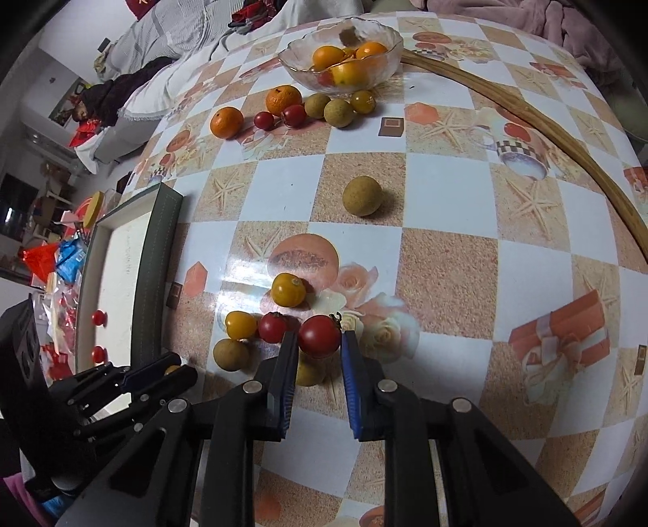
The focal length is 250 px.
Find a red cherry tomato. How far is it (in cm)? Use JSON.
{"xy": [319, 335], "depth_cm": 11.5}
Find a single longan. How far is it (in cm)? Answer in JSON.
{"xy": [362, 196], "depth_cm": 14.6}
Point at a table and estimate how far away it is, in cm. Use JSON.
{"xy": [445, 259], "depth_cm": 14.0}
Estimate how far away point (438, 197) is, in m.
0.150
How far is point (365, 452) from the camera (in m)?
0.127
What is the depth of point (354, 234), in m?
0.164
